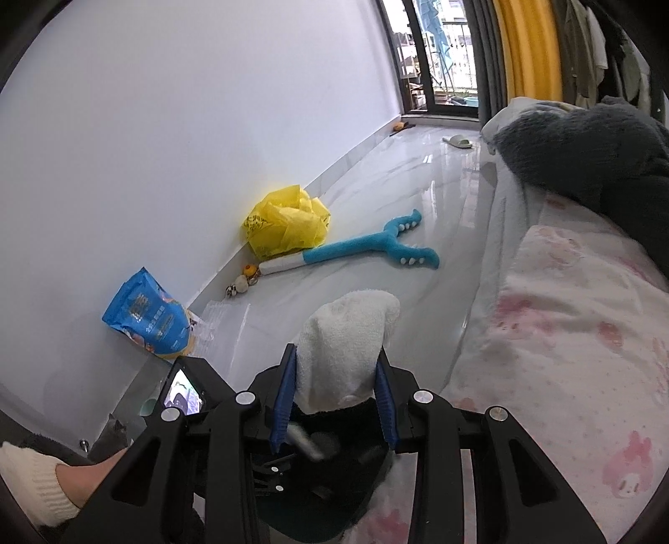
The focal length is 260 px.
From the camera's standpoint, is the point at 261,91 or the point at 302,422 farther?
the point at 261,91

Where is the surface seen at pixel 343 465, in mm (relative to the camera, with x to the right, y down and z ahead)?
(19, 380, 441)

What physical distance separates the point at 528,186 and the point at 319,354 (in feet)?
1.18

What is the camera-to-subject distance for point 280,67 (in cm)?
79.8

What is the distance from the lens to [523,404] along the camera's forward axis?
0.375 ft

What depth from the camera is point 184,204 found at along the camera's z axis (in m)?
0.71

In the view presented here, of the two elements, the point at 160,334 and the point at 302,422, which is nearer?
the point at 302,422

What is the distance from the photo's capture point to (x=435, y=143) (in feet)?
4.64

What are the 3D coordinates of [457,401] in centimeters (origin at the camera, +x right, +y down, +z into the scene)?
(9.9, 9.6, 17.7)

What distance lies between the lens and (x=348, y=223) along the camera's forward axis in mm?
1027

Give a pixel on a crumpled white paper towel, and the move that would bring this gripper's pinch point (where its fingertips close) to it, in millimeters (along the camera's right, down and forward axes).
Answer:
(346, 334), offset (4, -15, -23)

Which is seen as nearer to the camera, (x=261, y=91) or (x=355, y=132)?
(x=261, y=91)

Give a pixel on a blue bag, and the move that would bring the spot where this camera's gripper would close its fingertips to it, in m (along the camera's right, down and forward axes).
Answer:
(146, 322), offset (-0.566, 0.081, 0.485)

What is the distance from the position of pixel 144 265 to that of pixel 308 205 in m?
0.64

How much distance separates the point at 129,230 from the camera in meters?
0.58

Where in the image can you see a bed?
(564,334)

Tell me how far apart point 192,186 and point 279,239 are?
366 millimetres

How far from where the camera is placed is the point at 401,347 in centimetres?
62.2

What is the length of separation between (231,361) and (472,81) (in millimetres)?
3292

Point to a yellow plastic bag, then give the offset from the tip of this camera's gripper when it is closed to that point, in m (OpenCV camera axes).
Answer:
(284, 221), offset (-0.177, -0.250, 0.738)

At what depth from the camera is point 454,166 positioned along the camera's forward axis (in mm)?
1151

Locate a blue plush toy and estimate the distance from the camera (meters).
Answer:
[368, 247], 0.864 meters
